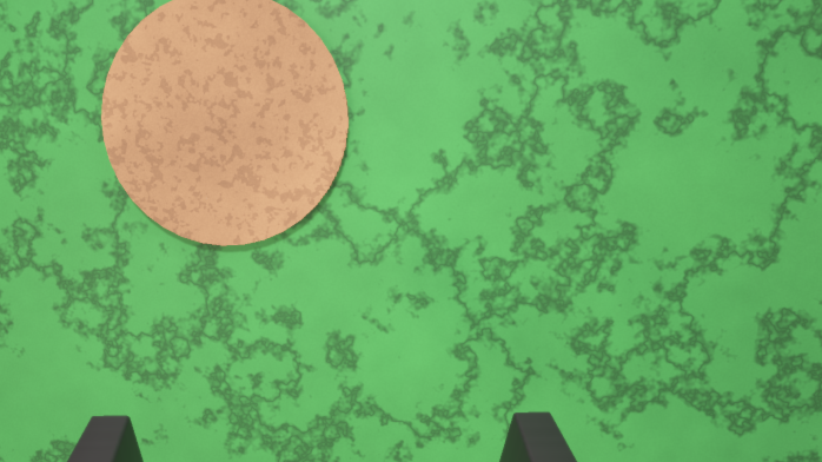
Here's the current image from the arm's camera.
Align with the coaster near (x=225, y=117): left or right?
Left, I think.
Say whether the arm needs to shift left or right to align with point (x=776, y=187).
Hmm, right.
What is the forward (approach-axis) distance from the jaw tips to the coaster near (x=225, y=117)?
That'd be 14.1 cm.
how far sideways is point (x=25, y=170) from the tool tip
I'd say 12.1 cm left.
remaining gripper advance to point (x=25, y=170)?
Looks like 14.4 cm.
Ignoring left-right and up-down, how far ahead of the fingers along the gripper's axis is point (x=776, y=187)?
11.5 cm along the approach axis.
